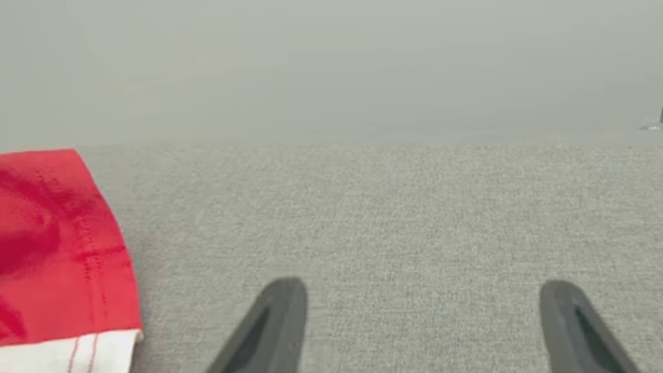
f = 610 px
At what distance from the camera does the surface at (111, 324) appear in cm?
It's roughly 24.8 centimeters from the lens.
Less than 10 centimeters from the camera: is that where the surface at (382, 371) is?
No.
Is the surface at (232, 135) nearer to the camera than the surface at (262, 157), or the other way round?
Looks like the surface at (262, 157).
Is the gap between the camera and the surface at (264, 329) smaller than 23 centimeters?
Yes.
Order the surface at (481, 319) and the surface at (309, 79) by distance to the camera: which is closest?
The surface at (481, 319) is closer.
